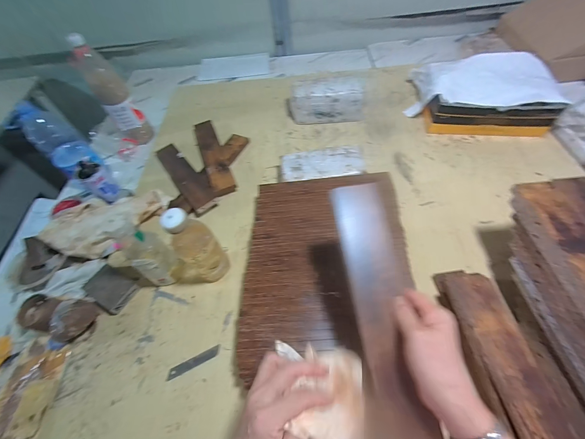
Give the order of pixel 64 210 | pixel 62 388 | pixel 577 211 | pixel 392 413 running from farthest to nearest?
pixel 64 210 → pixel 62 388 → pixel 577 211 → pixel 392 413

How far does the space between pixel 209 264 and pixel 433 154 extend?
0.649m

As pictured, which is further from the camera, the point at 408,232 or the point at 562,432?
the point at 408,232

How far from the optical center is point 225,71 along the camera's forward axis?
1065mm

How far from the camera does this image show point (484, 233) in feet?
1.892

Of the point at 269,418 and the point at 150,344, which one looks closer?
the point at 269,418

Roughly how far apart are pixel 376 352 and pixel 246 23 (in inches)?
48.86

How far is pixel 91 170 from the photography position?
2.089 ft

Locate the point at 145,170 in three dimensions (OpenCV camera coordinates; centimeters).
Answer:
(-42.2, -14.2, 76.2)

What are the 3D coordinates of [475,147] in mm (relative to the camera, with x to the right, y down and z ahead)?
(504, -199, 729)

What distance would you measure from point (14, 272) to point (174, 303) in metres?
0.383

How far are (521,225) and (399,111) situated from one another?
0.547 metres

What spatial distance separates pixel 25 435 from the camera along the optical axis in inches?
17.35

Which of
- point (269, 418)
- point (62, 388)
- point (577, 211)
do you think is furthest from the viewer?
point (62, 388)

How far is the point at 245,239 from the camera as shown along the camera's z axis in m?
0.627

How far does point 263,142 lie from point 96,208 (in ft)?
1.555

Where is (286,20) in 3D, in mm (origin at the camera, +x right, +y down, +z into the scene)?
(-25, -772, 1028)

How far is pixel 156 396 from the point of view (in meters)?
0.462

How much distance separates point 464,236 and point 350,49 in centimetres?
95.8

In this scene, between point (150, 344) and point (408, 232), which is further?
point (408, 232)

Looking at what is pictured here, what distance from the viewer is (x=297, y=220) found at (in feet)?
1.890

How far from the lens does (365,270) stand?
0.345 metres

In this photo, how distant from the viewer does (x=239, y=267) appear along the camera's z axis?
586mm
